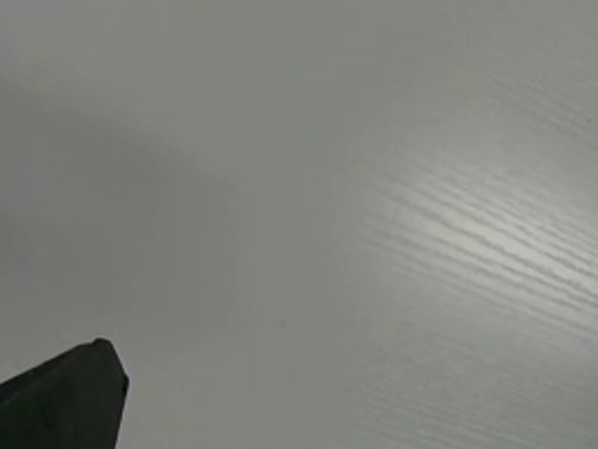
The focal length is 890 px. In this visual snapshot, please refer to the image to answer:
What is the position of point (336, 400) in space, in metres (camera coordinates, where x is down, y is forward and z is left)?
(0.078, 0.392, -0.017)

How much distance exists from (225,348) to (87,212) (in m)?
0.080

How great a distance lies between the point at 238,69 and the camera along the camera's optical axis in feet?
1.241

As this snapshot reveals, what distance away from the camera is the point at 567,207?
39.4cm

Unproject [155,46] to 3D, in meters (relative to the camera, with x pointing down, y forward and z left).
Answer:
(-0.072, 0.375, 0.057)

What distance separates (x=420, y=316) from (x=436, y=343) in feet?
0.048

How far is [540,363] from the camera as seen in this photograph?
39.8 centimetres

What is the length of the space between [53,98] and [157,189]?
0.177 feet

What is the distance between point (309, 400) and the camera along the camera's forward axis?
0.391 metres

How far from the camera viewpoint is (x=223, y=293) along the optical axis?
15.15 inches

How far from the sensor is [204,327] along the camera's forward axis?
38.5cm

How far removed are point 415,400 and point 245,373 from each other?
0.077 m

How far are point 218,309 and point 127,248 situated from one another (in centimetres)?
4.5

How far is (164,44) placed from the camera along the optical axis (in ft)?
1.231

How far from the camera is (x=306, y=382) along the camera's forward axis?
390 millimetres

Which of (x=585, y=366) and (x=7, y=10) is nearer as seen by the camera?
(x=7, y=10)

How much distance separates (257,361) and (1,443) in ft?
0.916

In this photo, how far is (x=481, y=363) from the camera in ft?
1.298

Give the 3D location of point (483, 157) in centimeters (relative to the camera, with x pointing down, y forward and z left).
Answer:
(-3.0, 38.9, -8.2)
